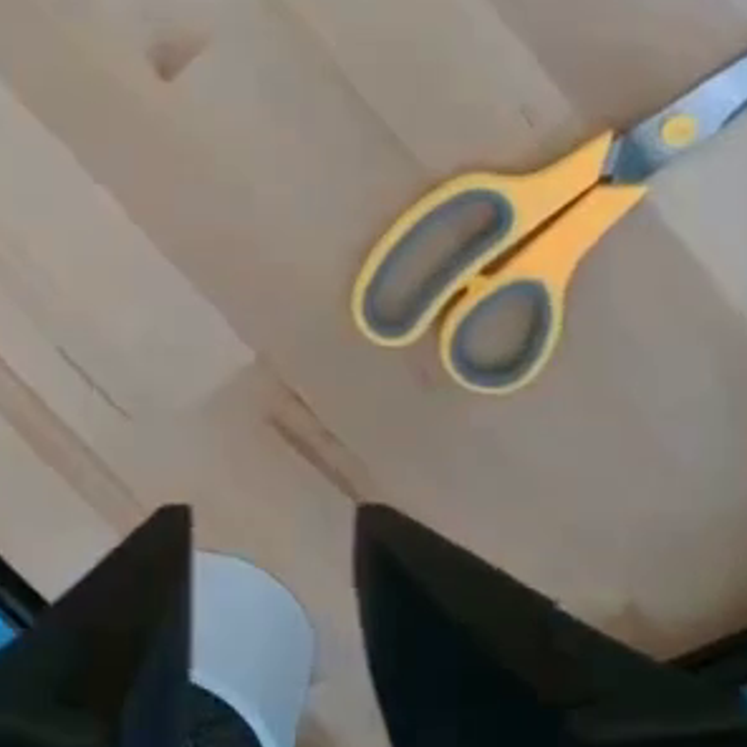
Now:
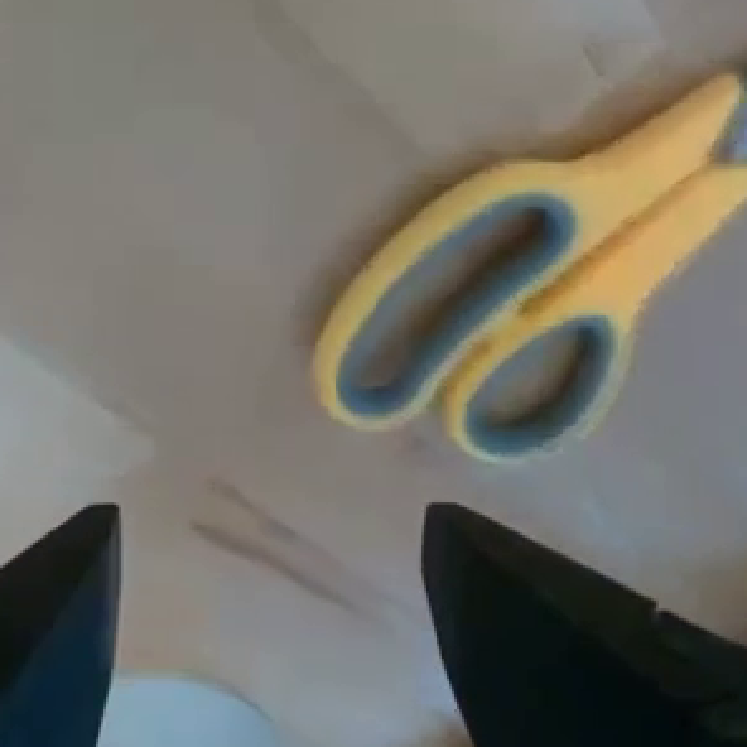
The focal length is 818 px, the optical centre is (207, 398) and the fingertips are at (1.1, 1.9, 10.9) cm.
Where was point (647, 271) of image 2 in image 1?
[570, 253]
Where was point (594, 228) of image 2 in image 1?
[528, 217]
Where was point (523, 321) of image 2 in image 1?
[487, 278]
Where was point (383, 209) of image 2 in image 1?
[400, 197]
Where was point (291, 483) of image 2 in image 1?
[336, 391]
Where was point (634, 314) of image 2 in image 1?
[564, 283]
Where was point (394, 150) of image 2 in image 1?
[406, 167]
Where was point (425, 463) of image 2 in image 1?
[428, 386]
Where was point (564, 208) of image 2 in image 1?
[505, 201]
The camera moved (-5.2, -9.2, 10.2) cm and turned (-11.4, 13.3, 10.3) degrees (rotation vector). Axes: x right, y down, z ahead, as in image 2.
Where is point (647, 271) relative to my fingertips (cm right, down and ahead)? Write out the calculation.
Same point in image 1: (570, 253)
Lens distortion: small
Without the rotation = (570, 253) rotated by (11.4, -13.3, -10.3) degrees = (331, 47)
Parallax in x = 331 - 647 = -316 px
Pixels from centre = 331 - 207 = 124 px
Depth = (focal length * move right - pixels from centre * move ahead) / parallax = (818 * (-5.2) - 124 * 10.2) / (-316) = (-4253.6 - 1264.8) / (-316) = -5518.4 / (-316) = 17.5 cm
Right of the camera = (x - centre x) * depth / focal length = (647 - 207) * 17.5 / 818 = 9.4 cm
Down from the camera = (y - centre y) * depth / focal length = (271 - 398) * 17.5 / 818 = -2.7 cm
Offset = (right, down, depth) - fingertips = (9.4, -2.7, 17.5) - (1.1, 1.9, 10.9) = (8.3, -4.6, 6.6) cm
Between the fingers? no
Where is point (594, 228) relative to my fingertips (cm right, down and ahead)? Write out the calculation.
Same point in image 1: (528, 217)
Lens distortion: small
Without the rotation = (528, 217) rotated by (11.4, -13.3, -10.3) degrees = (287, 13)
Parallax in x = 287 - 594 = -307 px
Pixels from centre = 287 - 207 = 80 px
Depth = (focal length * move right - pixels from centre * move ahead) / parallax = (818 * (-5.2) - 80 * 10.2) / (-307) = (-4253.6 - 816) / (-307) = -5069.6 / (-307) = 16.5 cm
Right of the camera = (x - centre x) * depth / focal length = (594 - 207) * 16.5 / 818 = 7.8 cm
Down from the camera = (y - centre y) * depth / focal length = (228 - 398) * 16.5 / 818 = -3.4 cm
Offset = (right, down, depth) - fingertips = (7.8, -3.4, 16.5) - (1.1, 1.9, 10.9) = (6.7, -5.3, 5.6) cm
Between the fingers? no
